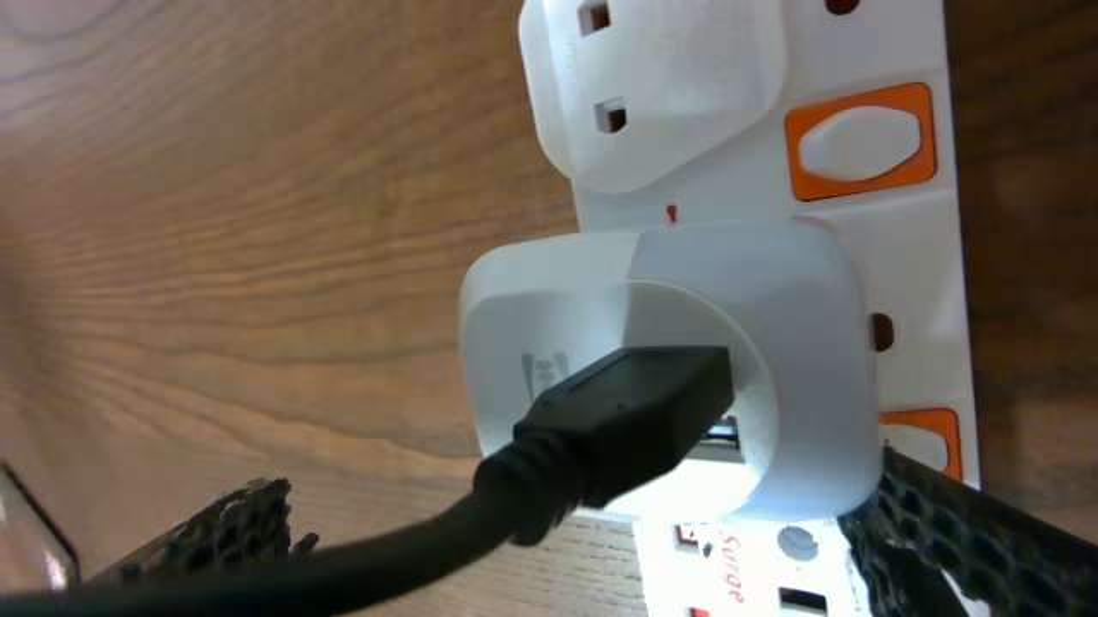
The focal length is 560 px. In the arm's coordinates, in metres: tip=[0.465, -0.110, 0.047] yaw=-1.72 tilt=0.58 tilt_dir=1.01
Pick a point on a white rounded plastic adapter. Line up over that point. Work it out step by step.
White rounded plastic adapter: at (654, 71)
Going straight down, the gripper lands at: (664, 398)
Offset right in the image ~ 0.006 m
Offset up in the image ~ 0.075 m
Image right, in the arm's axes = (cos(yaw), sin(yaw)) = (cos(-1.72), sin(-1.72)) = (-0.149, -0.989)
Image up, in the arm's axes = (-sin(yaw), cos(yaw)) = (0.989, -0.149)
Move = offset right * image right + offset up * image up = 0.006 * (-0.149, -0.989) + 0.075 * (0.989, -0.149) = (0.073, -0.017) m
Goal = tip + move = (0.465, -0.110) + (0.073, -0.017) = (0.538, -0.127) m
Distance to move = sqrt(0.073**2 + (-0.017)**2) = 0.075 m
Lined up already (within 0.02 m)? 0.075 >= 0.02, so no
